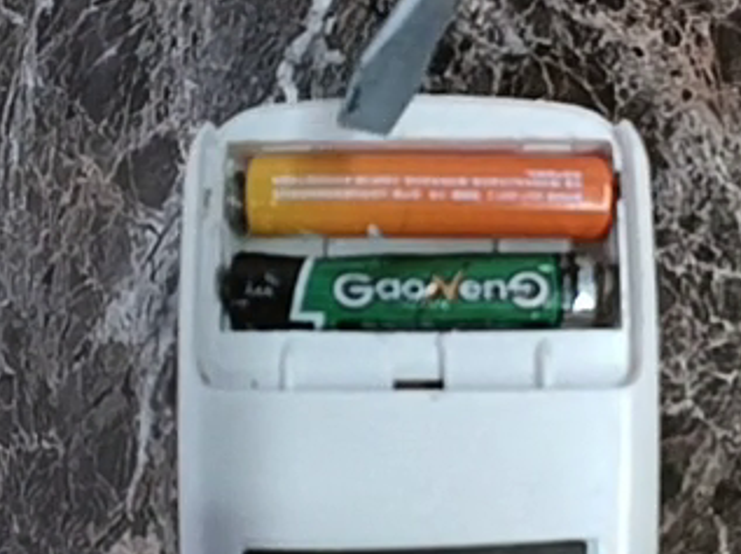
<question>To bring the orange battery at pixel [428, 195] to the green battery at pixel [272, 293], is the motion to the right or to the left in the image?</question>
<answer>Left</answer>
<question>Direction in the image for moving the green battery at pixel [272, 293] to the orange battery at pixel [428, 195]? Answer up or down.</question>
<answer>Up</answer>
